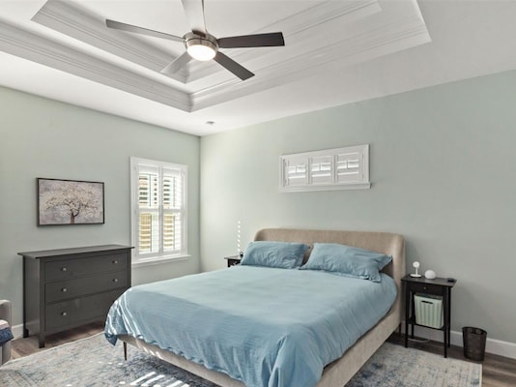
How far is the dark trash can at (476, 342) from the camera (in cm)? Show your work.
Edge pixels: (475, 326), (475, 361)
True size ≈ 32.2 cm
Apparent size = 361 − 326 = 35 px
Focal length ≈ 320 px
Distance = focal length × true size ÷ apparent size = 320 × 32.2 ÷ 35 = 294.4 cm
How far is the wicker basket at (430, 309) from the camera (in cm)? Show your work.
Edge pixels: (428, 297), (429, 327)
True size ≈ 30.0 cm
Apparent size = √((429 − 428)² + (327 − 297)²) = 30 px
Distance = focal length × true size ÷ apparent size = 320 × 30.0 ÷ 30 = 320.0 cm
